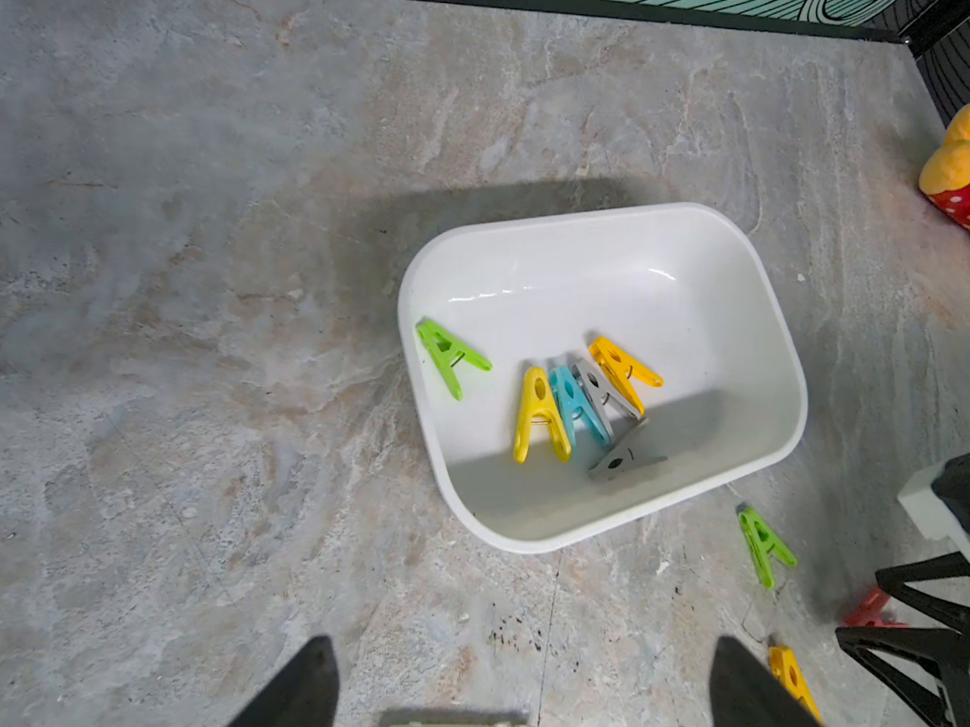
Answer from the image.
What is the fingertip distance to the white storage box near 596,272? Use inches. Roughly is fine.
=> Approximately 12 inches.
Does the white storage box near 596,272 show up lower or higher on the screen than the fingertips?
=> In the camera image, the white storage box near 596,272 appears higher than the fingertips.
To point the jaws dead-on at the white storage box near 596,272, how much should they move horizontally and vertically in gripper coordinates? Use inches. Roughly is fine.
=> Right by 2 inches, down by 1 inch.
